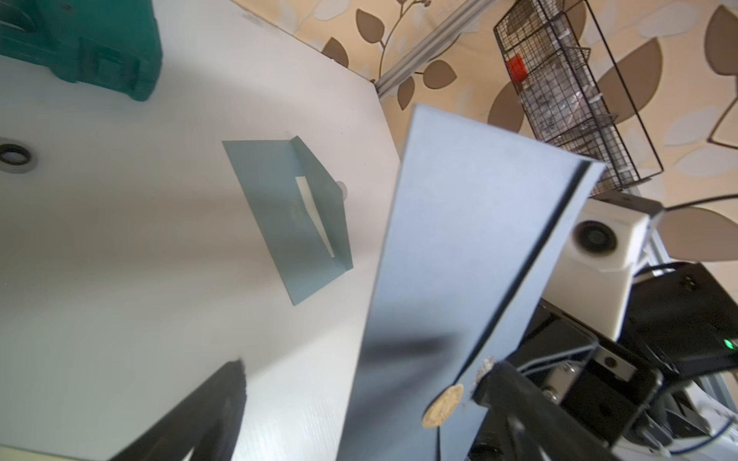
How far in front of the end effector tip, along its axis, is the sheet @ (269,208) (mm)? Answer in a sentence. Depth-wise, along the approach, the sheet @ (269,208) lies in front of the fingers by 262 millimeters.
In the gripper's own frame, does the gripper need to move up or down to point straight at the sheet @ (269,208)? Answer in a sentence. In gripper coordinates, the vertical direction toward the sheet @ (269,208) is down.
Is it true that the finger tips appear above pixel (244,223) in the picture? No.
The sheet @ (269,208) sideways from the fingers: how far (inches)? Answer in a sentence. In the left-right direction, the sheet @ (269,208) is displaced from the claw by 5 inches to the left.
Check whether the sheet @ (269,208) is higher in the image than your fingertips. Yes.
